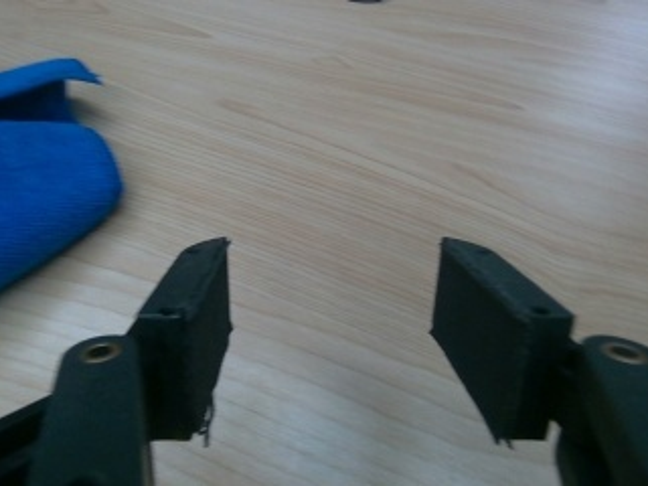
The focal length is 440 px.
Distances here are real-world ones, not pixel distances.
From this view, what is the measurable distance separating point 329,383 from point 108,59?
0.210m

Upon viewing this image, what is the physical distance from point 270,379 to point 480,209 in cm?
11.2

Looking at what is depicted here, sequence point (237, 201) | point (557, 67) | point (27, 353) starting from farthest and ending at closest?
point (557, 67) → point (237, 201) → point (27, 353)

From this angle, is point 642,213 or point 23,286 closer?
point 23,286

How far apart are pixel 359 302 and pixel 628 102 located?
197 millimetres

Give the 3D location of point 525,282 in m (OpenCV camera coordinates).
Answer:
(0.036, 0.007, 0.081)

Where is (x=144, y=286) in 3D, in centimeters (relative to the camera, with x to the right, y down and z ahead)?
(-6.4, 1.5, 15.2)

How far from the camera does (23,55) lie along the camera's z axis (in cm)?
23.0

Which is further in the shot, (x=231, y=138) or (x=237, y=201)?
(x=231, y=138)

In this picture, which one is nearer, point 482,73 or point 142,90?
point 142,90

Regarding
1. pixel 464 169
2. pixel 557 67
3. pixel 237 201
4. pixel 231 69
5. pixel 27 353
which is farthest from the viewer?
pixel 557 67

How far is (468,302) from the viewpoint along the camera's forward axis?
0.088 m

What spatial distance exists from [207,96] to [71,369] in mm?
186

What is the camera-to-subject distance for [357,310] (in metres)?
0.154

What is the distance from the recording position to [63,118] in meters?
0.193

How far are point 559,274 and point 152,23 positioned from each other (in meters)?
0.255

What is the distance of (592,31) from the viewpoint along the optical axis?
11.28 inches

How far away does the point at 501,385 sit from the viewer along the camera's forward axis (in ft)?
0.256

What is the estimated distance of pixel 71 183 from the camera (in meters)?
0.156

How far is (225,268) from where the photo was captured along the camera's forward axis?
0.092 meters

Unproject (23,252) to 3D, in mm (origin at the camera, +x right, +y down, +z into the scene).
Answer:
(-102, 3, 143)

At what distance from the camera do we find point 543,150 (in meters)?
0.213

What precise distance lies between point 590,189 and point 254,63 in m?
0.177
